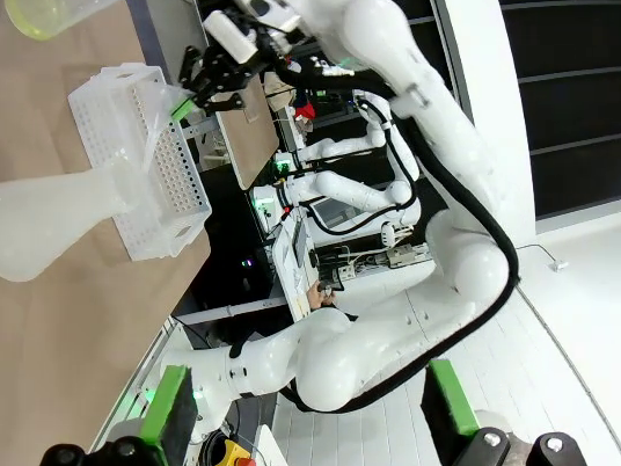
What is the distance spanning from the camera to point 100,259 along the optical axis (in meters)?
0.51

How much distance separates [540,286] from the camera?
383.7 cm

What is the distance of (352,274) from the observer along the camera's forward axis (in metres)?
4.71

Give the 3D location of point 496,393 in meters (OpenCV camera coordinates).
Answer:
(1.454, 1.234, 2.879)

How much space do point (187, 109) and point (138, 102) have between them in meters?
0.17

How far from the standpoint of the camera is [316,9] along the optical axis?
526 millimetres

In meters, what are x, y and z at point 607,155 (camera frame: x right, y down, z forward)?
(3.719, -1.022, 4.281)

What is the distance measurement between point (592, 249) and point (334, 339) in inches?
179.77

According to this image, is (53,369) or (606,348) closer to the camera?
(53,369)

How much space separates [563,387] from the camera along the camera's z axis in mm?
2647

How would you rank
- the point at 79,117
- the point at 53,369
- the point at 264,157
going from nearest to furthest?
1. the point at 53,369
2. the point at 79,117
3. the point at 264,157

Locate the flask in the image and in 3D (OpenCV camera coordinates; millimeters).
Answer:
[48,219], at (-227, -14, 314)

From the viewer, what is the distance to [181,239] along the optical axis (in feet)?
2.08

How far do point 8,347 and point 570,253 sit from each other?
5.01 m

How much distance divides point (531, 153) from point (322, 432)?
374.0 centimetres

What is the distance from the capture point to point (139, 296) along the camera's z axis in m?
0.58

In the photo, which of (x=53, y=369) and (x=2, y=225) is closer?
(x=2, y=225)

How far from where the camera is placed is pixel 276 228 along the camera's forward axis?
6.667 feet
